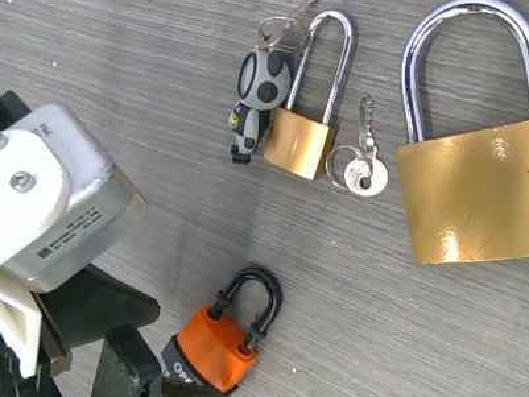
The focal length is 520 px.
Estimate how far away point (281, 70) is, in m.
0.236
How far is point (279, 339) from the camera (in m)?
0.330
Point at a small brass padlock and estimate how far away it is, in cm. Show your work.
Pixel: (301, 140)
Endpoints: (290, 172), (339, 12)
Span in the image = √((339 − 290)² + (172 − 12)²) = 167 px
True span ≈ 7.6 cm
Depth = focal length × true span / span in the image = 520 × 7.6 / 167 = 23.7 cm
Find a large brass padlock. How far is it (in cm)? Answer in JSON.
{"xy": [488, 193], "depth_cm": 19.9}
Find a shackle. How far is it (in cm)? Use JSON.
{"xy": [488, 7], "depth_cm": 18.4}
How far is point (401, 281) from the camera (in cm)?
26.2
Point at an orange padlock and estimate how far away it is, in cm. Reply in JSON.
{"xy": [213, 354], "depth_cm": 29.6}
